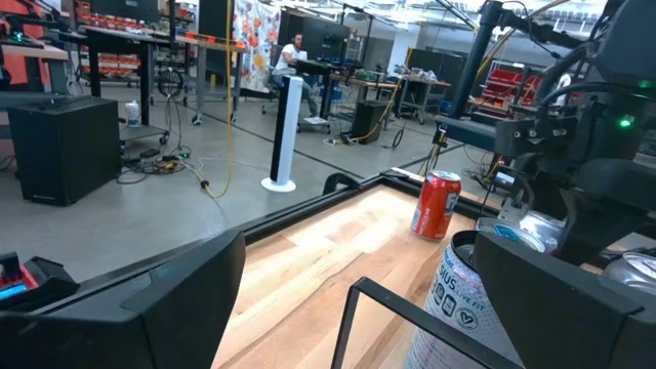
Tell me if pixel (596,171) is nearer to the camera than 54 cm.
Yes.
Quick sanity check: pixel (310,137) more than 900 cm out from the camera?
No.
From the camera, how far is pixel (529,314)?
Approximately 8.2 cm.
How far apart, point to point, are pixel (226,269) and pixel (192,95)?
Approximately 416.0 cm.
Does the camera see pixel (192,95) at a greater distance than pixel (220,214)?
Yes.
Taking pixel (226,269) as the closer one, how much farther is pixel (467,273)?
Approximately 7.4 cm.
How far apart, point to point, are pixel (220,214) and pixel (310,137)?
Approximately 215.8 cm.
